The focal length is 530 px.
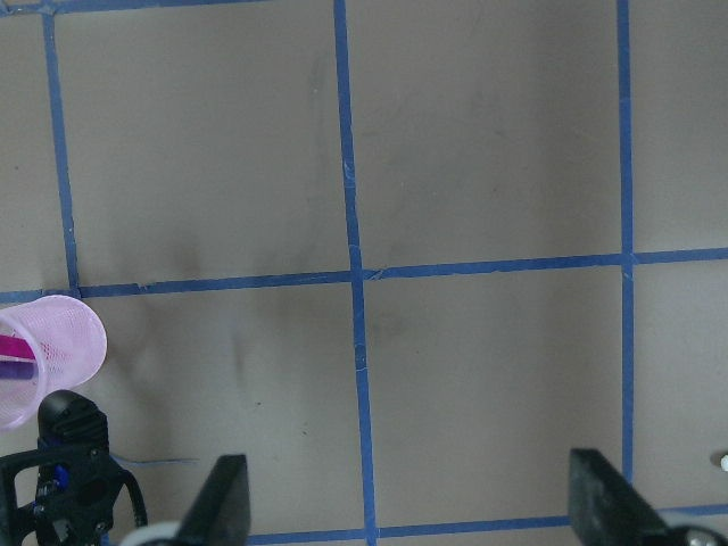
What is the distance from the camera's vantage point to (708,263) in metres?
0.466

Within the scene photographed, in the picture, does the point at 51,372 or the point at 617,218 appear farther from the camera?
the point at 617,218

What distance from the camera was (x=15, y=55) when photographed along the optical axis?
441 mm

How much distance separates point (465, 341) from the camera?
47.1 centimetres

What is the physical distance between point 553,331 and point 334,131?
26.0 cm

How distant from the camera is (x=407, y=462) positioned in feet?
1.583

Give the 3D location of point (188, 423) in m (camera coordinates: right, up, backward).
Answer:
(-0.160, -0.136, -0.477)

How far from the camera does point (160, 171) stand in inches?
17.82

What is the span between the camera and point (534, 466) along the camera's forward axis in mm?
484

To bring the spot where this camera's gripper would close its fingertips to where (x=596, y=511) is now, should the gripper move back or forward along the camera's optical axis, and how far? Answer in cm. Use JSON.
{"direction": "back", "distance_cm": 3.3}

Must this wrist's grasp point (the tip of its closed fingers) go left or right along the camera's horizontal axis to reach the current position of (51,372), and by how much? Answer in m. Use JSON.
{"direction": "left", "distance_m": 0.238}

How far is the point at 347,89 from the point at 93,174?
22.9 cm

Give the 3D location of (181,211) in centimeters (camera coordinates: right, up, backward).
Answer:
(-15.9, 5.4, -45.6)

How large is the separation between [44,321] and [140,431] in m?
0.139

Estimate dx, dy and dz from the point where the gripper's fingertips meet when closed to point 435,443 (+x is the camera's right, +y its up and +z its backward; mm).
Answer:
(51, -97, -321)

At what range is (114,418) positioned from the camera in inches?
18.67

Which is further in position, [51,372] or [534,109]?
[534,109]

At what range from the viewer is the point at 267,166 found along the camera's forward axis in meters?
0.453

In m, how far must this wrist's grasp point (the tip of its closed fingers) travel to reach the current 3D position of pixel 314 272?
0.314

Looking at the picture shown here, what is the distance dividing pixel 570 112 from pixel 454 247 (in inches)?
5.94

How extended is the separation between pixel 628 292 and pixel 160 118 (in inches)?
17.02

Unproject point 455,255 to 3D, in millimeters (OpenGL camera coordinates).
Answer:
(78, 16, -463)

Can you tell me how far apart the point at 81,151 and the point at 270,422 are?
286mm

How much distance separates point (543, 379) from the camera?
1.559 feet

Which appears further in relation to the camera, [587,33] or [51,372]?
[587,33]
